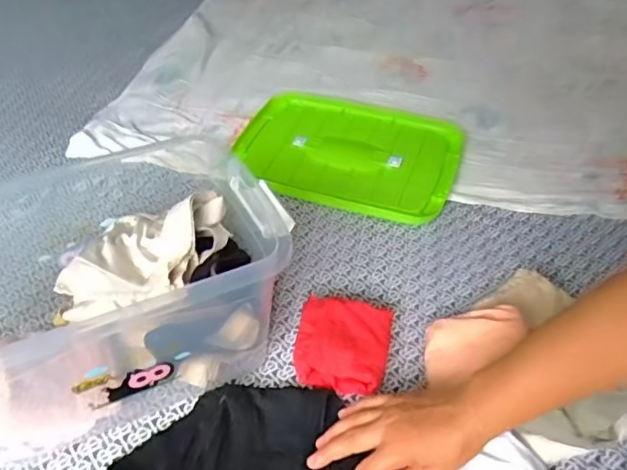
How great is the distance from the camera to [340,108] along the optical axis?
968mm

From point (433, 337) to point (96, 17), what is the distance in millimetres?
1168

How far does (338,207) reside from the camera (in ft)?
2.687

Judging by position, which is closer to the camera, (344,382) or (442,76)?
(344,382)

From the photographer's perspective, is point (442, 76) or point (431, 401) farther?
point (442, 76)

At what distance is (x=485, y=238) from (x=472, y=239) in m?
0.018

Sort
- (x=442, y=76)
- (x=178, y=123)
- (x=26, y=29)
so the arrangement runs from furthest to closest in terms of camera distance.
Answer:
(x=26, y=29) → (x=442, y=76) → (x=178, y=123)

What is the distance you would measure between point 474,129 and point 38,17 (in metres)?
1.037

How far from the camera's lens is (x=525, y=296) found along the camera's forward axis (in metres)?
0.671

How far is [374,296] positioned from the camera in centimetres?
69.7

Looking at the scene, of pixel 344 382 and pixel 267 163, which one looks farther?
pixel 267 163

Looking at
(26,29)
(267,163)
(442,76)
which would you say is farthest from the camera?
(26,29)

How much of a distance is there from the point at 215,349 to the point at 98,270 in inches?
5.52

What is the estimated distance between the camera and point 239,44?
1.143 metres

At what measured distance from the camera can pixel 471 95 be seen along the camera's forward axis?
1081 millimetres

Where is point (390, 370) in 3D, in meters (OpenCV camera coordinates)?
(0.083, 0.146, 0.617)

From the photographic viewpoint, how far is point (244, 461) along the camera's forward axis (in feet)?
1.753

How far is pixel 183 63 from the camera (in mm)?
1091

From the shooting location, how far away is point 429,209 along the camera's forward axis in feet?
2.722

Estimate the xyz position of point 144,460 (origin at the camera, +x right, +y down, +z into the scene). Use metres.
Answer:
(-0.156, 0.209, 0.530)

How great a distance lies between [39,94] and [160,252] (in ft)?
2.416

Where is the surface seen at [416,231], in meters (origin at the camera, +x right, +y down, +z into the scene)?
(0.141, -0.005, 0.785)

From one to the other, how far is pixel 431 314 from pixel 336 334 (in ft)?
0.456
